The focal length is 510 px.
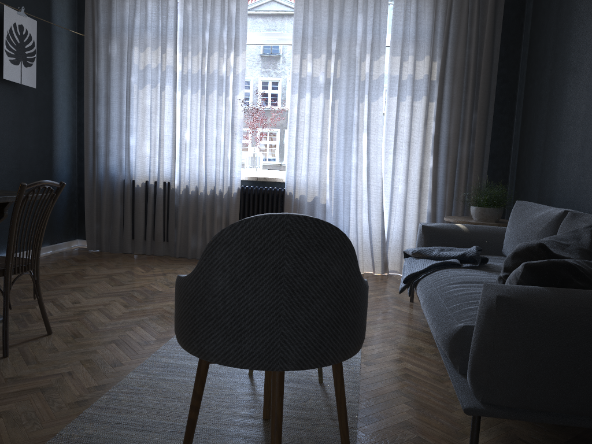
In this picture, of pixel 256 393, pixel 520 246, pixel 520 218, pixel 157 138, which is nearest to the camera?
pixel 520 246

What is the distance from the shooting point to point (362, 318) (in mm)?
1625

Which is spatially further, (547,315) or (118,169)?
(118,169)

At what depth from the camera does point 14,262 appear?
255 centimetres

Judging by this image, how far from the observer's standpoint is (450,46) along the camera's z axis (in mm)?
4511

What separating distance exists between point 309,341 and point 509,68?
4.09 m

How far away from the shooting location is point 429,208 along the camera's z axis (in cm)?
470

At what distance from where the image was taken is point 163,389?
210 centimetres

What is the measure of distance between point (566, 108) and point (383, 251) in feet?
6.37

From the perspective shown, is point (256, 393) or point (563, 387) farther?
point (256, 393)

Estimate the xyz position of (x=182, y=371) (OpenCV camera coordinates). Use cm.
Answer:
(-51, 63, 230)

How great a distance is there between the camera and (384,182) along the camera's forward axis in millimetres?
4720

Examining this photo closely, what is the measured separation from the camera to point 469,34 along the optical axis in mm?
4479

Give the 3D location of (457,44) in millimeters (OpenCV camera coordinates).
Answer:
(1416, -1635, 4508)

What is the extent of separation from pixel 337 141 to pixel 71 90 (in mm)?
2742

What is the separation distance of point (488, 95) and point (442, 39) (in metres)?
0.64

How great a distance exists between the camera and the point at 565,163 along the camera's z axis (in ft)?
11.2

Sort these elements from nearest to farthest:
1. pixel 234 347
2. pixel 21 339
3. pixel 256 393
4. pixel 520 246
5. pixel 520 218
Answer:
pixel 234 347, pixel 520 246, pixel 256 393, pixel 21 339, pixel 520 218

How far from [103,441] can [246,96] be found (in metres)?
4.08

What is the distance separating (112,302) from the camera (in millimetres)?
3366

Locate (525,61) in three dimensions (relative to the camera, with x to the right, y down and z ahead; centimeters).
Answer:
(201, -148, 448)

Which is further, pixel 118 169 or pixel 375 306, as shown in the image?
pixel 118 169

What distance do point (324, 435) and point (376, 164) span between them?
3213 millimetres
